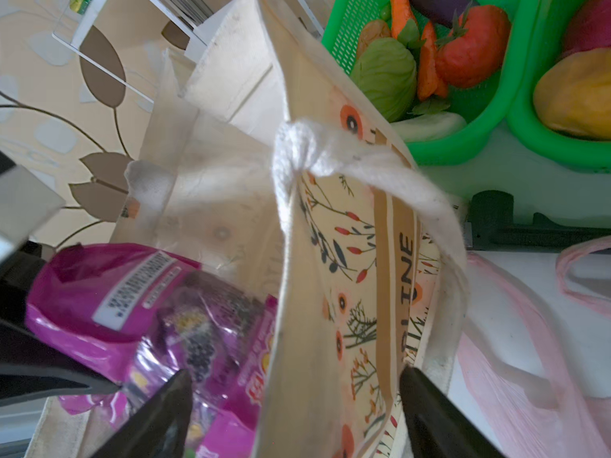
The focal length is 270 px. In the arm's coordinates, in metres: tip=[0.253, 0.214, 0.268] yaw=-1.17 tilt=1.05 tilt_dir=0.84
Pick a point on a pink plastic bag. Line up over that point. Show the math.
Pink plastic bag: pixel (567, 434)
Going straight down, the gripper lands at: (440, 368)
Gap right in the picture ~ 0.083 m
Gap up in the picture ~ -0.042 m
Picture right, in the arm's axes = (cos(yaw), sin(yaw)) = (cos(-1.17), sin(-1.17)) = (0.390, -0.921)
Picture up, in the arm's axes = (-sin(yaw), cos(yaw)) = (0.921, 0.390)
Move = gap right * picture right + gap up * picture up = 0.083 * (0.390, -0.921) + (-0.042) * (0.921, 0.390) = (-0.006, -0.093) m
Goal = tip + move = (0.253, 0.214) + (-0.006, -0.093) = (0.247, 0.121) m
Distance to move = sqrt((-0.006)**2 + (-0.093)**2) = 0.093 m
Already lined up (within 0.02 m)? 0.093 >= 0.02, so no
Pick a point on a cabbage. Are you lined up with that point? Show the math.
Cabbage: pixel (384, 73)
Going straight down, the gripper lands at: (440, 368)
Gap right in the picture ~ 0.023 m, after correcting for the viewing angle (in raw pixels, the point is left of the landing spot)
Gap up in the picture ~ 0.302 m
Picture right, in the arm's axes = (cos(yaw), sin(yaw)) = (cos(-1.17), sin(-1.17)) = (0.390, -0.921)
Picture up, in the arm's axes = (-sin(yaw), cos(yaw)) = (0.921, 0.390)
Move = gap right * picture right + gap up * picture up = 0.023 * (0.390, -0.921) + 0.302 * (0.921, 0.390) = (0.287, 0.097) m
Goal = tip + move = (0.253, 0.214) + (0.287, 0.097) = (0.540, 0.311) m
Distance to move = sqrt(0.287**2 + 0.097**2) = 0.303 m
Lined up (within 0.02 m)? 0.303 >= 0.02, so no
